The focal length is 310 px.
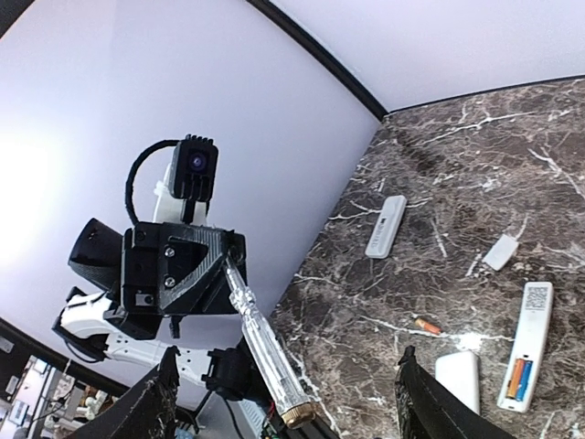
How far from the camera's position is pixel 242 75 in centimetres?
70.0

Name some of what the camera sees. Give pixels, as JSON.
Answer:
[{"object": "clear screwdriver", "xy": [265, 352]}]

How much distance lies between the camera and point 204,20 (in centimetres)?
64.5

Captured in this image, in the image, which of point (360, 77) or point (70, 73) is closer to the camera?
point (70, 73)

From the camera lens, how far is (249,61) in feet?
2.315

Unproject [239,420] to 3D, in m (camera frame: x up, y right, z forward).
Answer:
(-0.430, -0.096, 0.575)

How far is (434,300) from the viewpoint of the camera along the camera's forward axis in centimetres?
41.2

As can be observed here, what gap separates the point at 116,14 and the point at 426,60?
0.728 metres

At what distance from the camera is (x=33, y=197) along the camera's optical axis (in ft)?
1.705

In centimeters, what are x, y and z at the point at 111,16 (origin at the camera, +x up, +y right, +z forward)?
(47.4, -40.2, 54.9)

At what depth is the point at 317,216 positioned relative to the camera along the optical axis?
2.659 feet

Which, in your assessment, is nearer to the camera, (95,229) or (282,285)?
(95,229)

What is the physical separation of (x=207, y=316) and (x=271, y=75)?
0.617 metres

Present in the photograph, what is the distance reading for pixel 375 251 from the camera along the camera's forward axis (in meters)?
0.548

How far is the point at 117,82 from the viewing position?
578 mm

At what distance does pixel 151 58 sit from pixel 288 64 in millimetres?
347

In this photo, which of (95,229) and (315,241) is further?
(315,241)

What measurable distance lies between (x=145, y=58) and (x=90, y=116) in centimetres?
18.2
